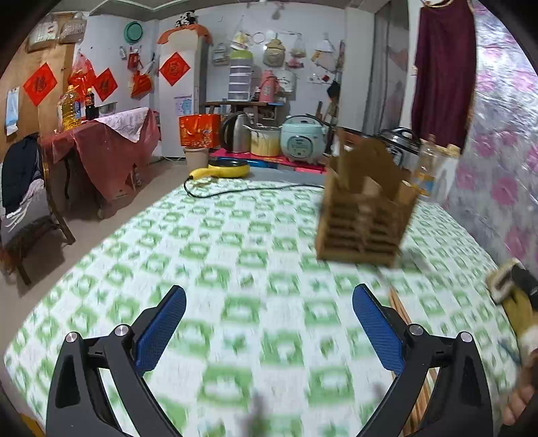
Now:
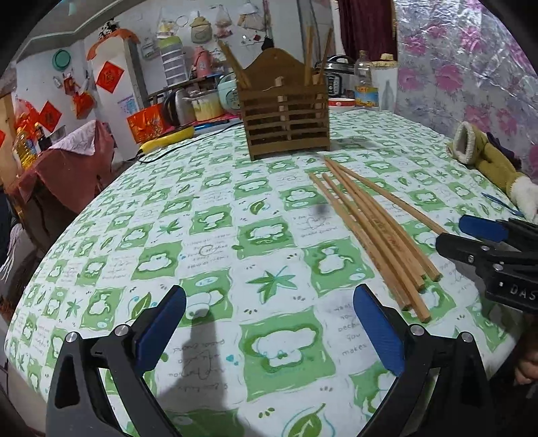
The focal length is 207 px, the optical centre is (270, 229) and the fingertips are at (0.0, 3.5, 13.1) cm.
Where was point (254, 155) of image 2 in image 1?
[322, 256]
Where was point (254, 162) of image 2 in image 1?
[321, 266]
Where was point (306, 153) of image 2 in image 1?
[370, 268]
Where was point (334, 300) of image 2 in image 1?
out of view
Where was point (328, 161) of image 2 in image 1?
[390, 291]
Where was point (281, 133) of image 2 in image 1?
[356, 244]
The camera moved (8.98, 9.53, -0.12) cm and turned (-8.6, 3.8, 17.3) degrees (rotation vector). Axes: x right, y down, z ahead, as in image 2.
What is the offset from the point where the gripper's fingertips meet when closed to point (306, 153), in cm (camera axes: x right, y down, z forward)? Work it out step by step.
In image 1: (370, 268)
Lens distortion: too large to triangulate
Depth by eye ≈ 32.6 cm
Right of the camera ≈ 6.0 cm
Down from the camera ≈ -12.6 cm
From the fingertips = (right, down, depth) - fingertips = (6.0, -12.6, 32.6) - (0.0, 3.5, 13.1) = (6.0, -16.1, 19.5) cm
Would the fingertips close on that exact spot? no
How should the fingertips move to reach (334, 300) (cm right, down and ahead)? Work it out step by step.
In image 1: out of view, so can't triangulate
Depth by eye ≈ 11.5 cm
Right of the camera ≈ 3.9 cm
Down from the camera ≈ 4.2 cm
From the fingertips = (right, down, depth) - fingertips = (3.9, 4.2, 11.5) - (0.0, 3.5, 13.1) = (3.9, 0.7, -1.6) cm
Would the fingertips close on that exact spot? maybe
